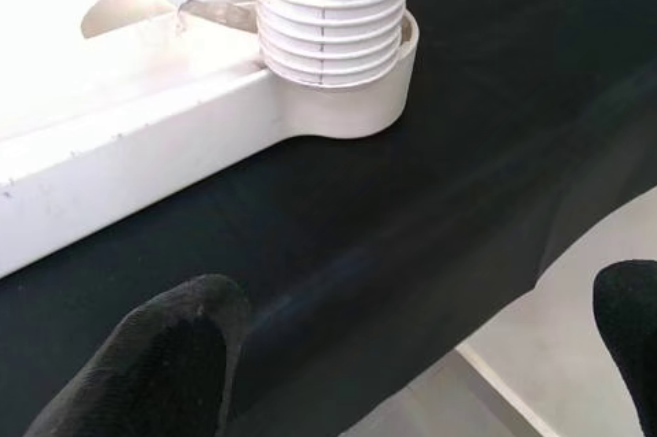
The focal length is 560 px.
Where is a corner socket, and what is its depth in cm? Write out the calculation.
Position in the image: (338, 93)
Edge pixels: (288, 124), (413, 61)
Apparent size = √((413 − 288)² + (124 − 61)²) = 140 px
True size ≈ 6.0 cm
Depth = focal length × true size ÷ apparent size = 560 × 6.0 ÷ 140 = 24.0 cm
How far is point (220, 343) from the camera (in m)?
0.086
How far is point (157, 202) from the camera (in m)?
0.218
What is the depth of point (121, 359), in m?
0.069
